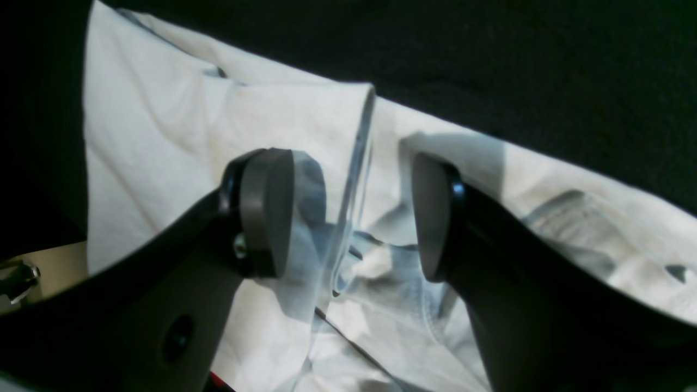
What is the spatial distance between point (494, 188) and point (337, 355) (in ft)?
0.417

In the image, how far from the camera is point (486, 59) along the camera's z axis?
114 mm

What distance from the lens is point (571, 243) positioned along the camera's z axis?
4.45 inches

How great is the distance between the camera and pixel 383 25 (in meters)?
0.128

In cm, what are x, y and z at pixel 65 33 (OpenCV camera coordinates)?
(-22.5, -12.9, 23.2)

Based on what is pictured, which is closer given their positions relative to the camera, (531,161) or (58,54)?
(531,161)

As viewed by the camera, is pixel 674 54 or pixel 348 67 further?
pixel 348 67

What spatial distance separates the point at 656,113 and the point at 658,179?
0.022 m

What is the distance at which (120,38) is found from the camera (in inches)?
7.18

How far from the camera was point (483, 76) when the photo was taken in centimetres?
11.6

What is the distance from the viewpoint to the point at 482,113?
119 millimetres

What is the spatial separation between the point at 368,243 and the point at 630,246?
0.331 ft

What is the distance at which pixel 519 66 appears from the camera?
11.0cm

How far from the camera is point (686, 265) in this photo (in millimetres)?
100

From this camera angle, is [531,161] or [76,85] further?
[76,85]

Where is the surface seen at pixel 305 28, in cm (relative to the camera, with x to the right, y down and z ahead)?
(-2.1, -8.2, 14.4)

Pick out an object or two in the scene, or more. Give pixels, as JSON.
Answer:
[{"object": "cream wrinkled cotton T-shirt", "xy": [164, 141]}]
